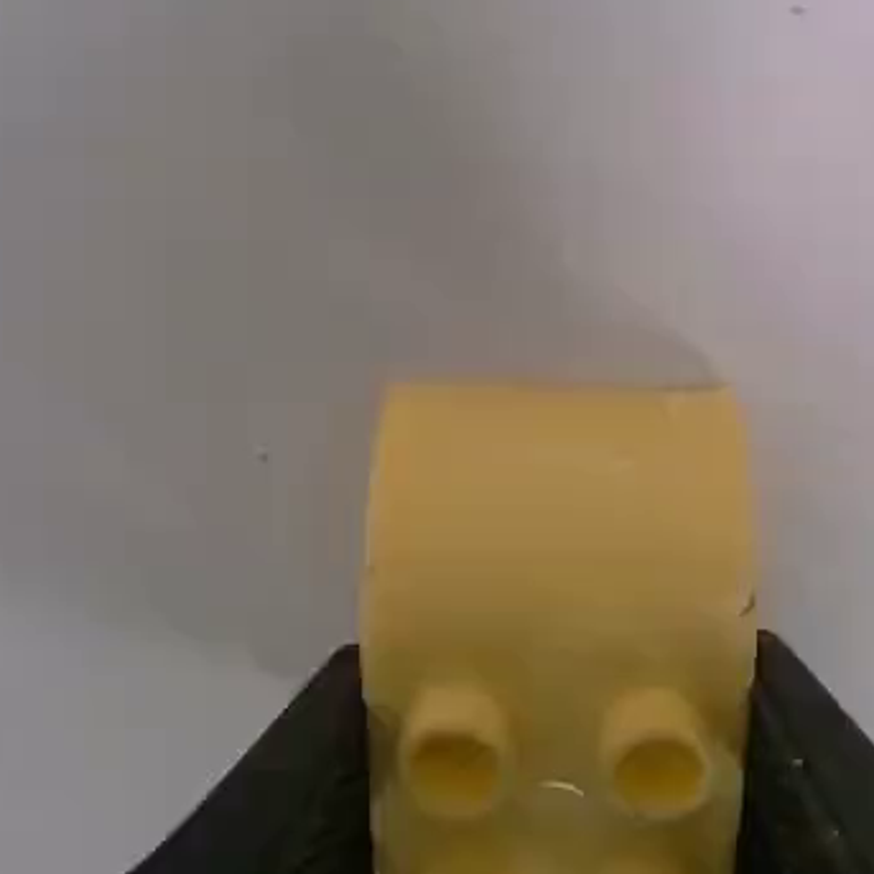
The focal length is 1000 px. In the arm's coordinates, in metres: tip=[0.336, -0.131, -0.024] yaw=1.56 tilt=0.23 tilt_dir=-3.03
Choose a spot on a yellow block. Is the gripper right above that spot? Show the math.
Yellow block: at (559, 536)
Going straight down, the gripper lands at: (559, 691)
Gap right in the image ≈ 0.001 m
Gap up in the image ≈ 0.023 m
Image right, in the arm's axes = (cos(yaw), sin(yaw)) = (cos(1.56), sin(1.56)) = (0.011, 1.000)
Image up, in the arm's axes = (-sin(yaw), cos(yaw)) = (-1.000, 0.011)
Move = gap right · image right + gap up · image up = 0.001 · (0.011, 1.000) + 0.023 · (-1.000, 0.011) = (-0.023, 0.001) m
Target = tip + move = (0.336, -0.131) + (-0.023, 0.001) = (0.313, -0.130) m
Distance to move = √((-0.023)² + 0.001²) = 0.023 m
Lined up (within 0.02 m)? 0.023 ≥ 0.02, so no
